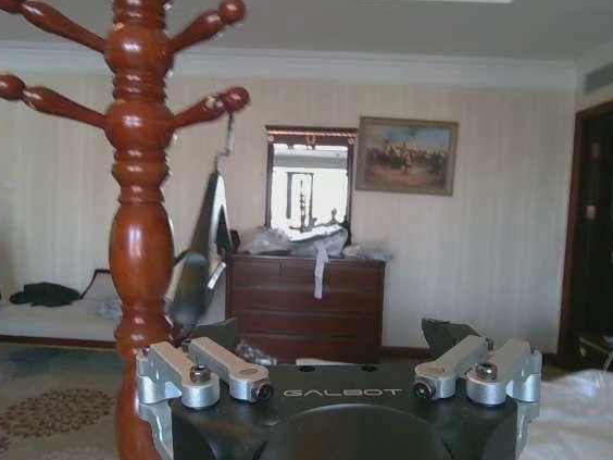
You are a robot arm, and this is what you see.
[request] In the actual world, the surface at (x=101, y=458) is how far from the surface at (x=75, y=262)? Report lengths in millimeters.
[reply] 2081 mm
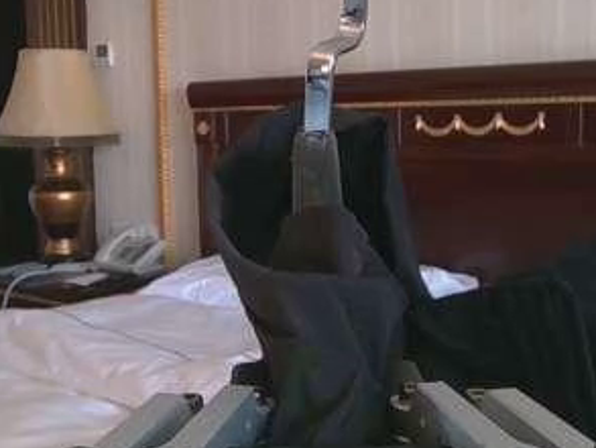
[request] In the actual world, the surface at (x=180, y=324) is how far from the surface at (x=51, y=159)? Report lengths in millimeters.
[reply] 1274 mm
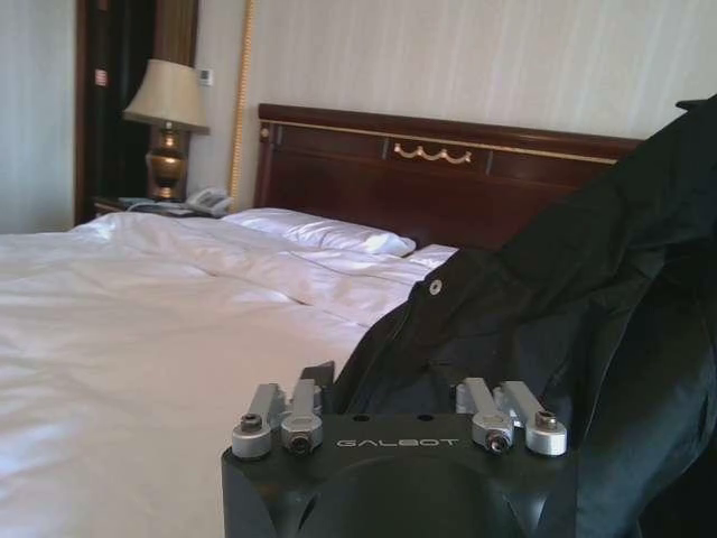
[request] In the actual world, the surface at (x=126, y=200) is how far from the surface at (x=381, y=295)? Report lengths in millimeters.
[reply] 1829 mm
